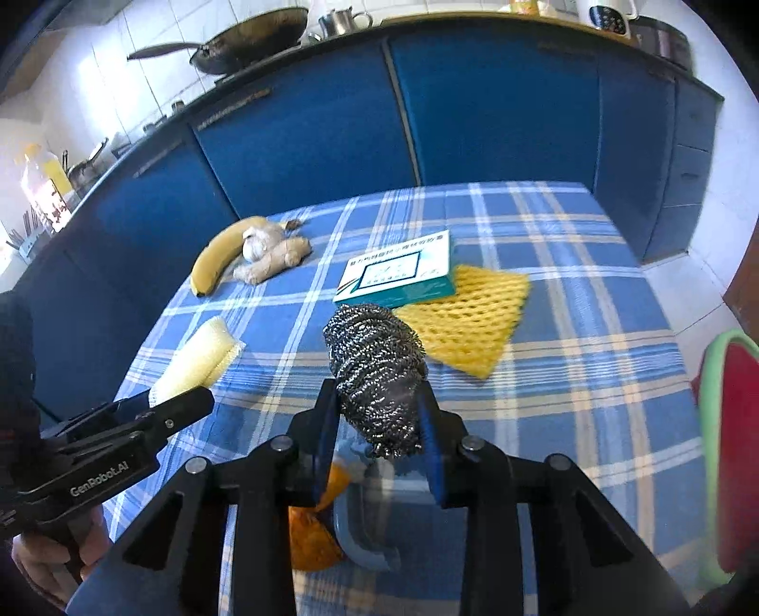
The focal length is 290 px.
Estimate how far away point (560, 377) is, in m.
0.147
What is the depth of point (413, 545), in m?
0.111
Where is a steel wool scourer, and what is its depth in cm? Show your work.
Position in the image: (374, 374)
Endpoints: (337, 389), (427, 370)
Span in the image = √((427 − 337)² + (389 − 370)²) = 92 px
Actual span ≈ 3.8 cm
Depth = focal length × actual span ÷ span in the image = 290 × 3.8 ÷ 92 = 12.0 cm
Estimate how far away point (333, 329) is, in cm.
12.8
